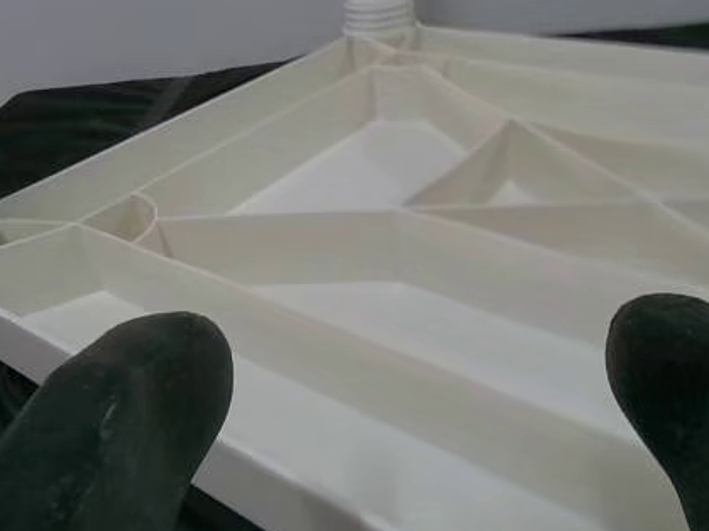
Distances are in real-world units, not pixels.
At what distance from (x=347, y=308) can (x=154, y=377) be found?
0.192m

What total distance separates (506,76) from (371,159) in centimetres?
10.1

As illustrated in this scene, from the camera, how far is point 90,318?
282mm

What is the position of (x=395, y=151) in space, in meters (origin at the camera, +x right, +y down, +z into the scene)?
(0.023, -0.064, 0.389)

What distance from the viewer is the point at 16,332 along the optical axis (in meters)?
0.240

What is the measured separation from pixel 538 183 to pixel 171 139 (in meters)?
0.189

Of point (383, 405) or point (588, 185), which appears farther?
point (588, 185)

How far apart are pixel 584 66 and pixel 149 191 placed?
253 millimetres

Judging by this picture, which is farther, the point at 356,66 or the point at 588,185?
the point at 356,66

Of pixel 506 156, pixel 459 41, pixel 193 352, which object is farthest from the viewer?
pixel 459 41

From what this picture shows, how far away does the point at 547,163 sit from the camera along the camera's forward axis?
0.333 meters

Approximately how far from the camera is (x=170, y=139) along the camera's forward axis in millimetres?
364

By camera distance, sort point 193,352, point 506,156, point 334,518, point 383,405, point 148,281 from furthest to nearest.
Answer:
point 506,156 → point 148,281 → point 383,405 → point 334,518 → point 193,352

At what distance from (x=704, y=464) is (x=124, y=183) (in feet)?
0.997

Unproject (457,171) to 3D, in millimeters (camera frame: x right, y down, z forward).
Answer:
(48, -43, 321)

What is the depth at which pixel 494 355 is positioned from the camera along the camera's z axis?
23.8 centimetres

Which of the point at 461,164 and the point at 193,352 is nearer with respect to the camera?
the point at 193,352

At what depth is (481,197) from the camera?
0.329 metres

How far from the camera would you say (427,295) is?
270mm

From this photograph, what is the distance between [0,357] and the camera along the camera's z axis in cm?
26.5

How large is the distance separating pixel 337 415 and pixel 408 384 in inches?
1.17

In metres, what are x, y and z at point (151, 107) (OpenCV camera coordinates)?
(-0.147, -0.115, 0.507)

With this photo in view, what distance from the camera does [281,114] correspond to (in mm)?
393
